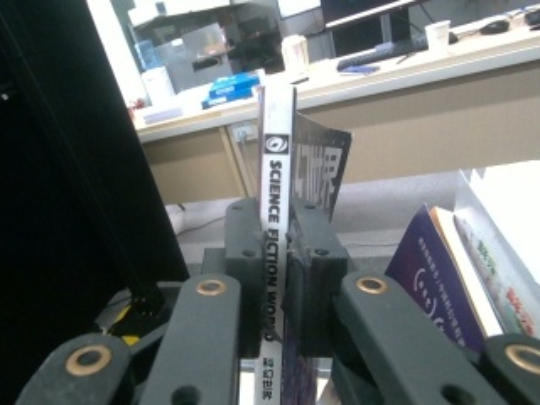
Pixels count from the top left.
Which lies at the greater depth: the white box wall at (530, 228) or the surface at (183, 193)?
surface at (183, 193)

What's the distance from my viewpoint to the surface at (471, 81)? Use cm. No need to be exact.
124

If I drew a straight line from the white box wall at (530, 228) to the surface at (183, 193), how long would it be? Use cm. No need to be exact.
170

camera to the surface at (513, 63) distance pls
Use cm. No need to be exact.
117

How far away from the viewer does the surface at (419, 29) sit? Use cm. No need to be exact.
170

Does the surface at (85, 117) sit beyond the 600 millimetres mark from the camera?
yes

